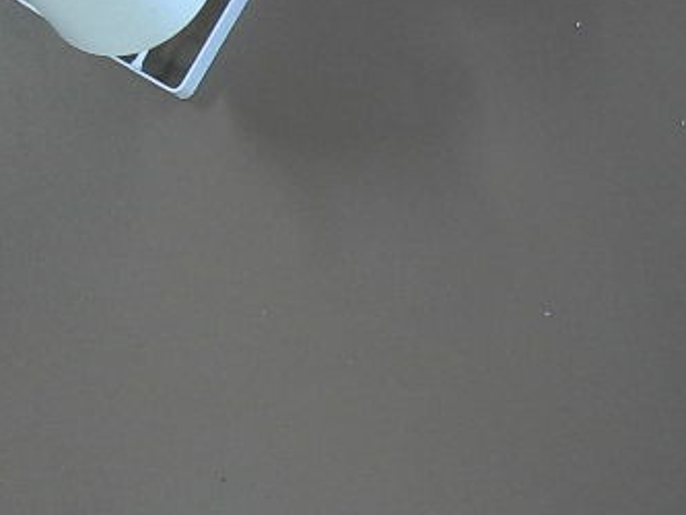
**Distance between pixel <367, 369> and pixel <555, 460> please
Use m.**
approx 0.091 meters

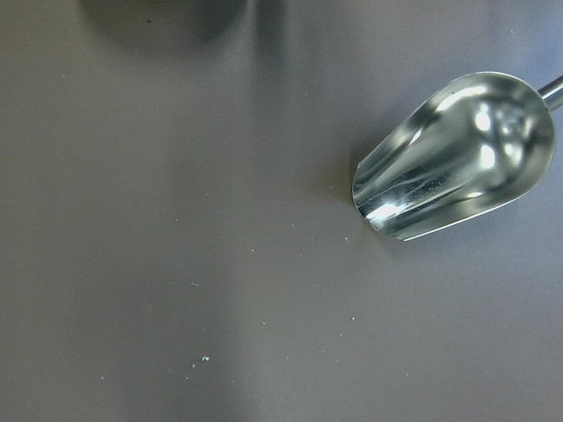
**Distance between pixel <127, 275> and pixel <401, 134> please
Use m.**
approx 0.236 meters

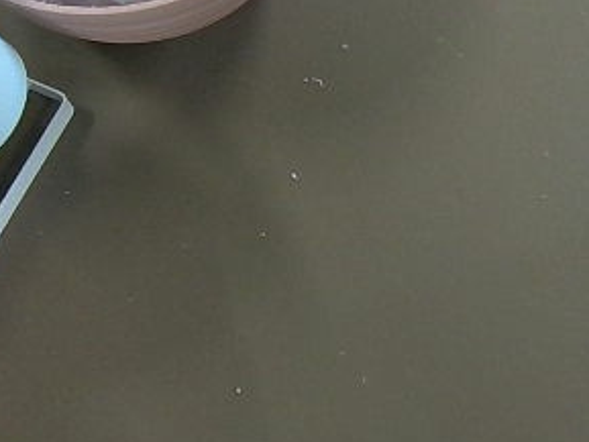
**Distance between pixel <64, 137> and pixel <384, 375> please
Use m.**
approx 0.202 meters

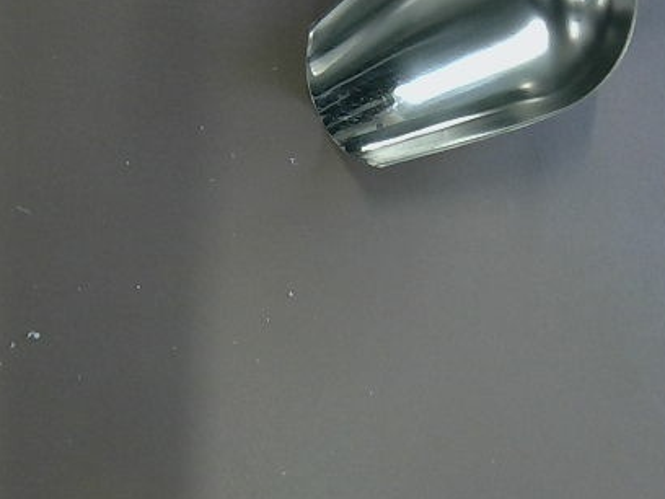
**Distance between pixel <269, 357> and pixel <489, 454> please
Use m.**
approx 0.119 meters

